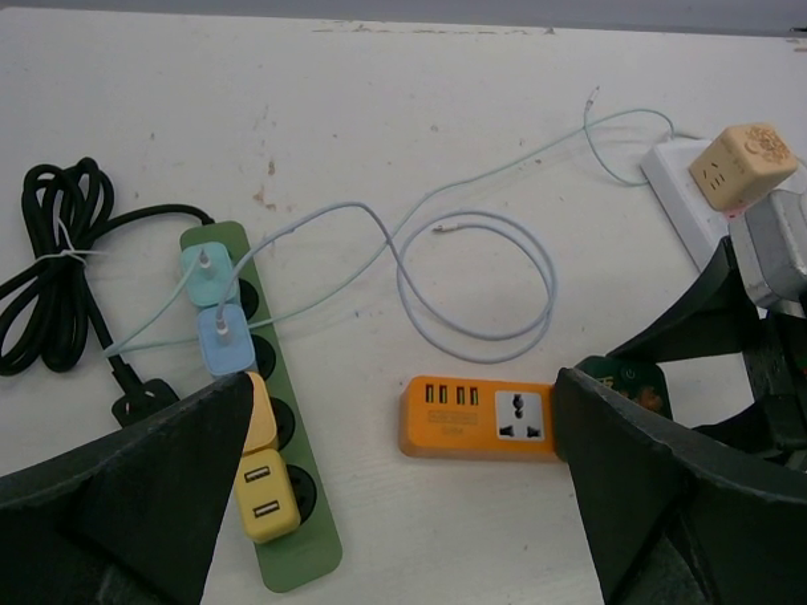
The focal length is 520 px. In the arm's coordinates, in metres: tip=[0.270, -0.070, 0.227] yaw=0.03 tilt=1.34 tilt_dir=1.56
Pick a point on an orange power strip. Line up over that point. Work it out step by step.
Orange power strip: at (455, 418)
Where the gripper would land: (355, 484)
Error right in the picture ≈ 0.061 m
Error up in the picture ≈ 0.039 m
Picture right, in the arm's axes = (cos(yaw), sin(yaw)) = (cos(0.03), sin(0.03)) = (1.000, 0.030)
Picture up, in the arm's axes = (-sin(yaw), cos(yaw)) = (-0.030, 1.000)
Move = error right × picture right + error up × picture up = 0.061 × (1.000, 0.030) + 0.039 × (-0.030, 1.000) = (0.060, 0.041) m
New position = tip + move = (0.270, -0.070) + (0.060, 0.041) = (0.330, -0.029) m
Length of the move = √(0.060² + 0.041²) = 0.073 m
Lined up already (within 0.02 m)? 0.073 ≥ 0.02, so no
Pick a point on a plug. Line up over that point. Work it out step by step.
Plug: at (267, 502)
Where the gripper would land: (355, 484)
Error right in the picture ≈ -0.048 m
Error up in the picture ≈ -0.020 m
Picture right, in the arm's axes = (cos(yaw), sin(yaw)) = (cos(0.03), sin(0.03)) = (1.000, 0.030)
Picture up, in the arm's axes = (-sin(yaw), cos(yaw)) = (-0.030, 1.000)
Move = error right × picture right + error up × picture up = -0.048 × (1.000, 0.030) + (-0.020) × (-0.030, 1.000) = (-0.047, -0.021) m
New position = tip + move = (0.270, -0.070) + (-0.047, -0.021) = (0.223, -0.091) m
Length of the move = √((-0.047)² + (-0.021)²) = 0.051 m
Lined up already (within 0.02 m)? 0.051 ≥ 0.02, so no
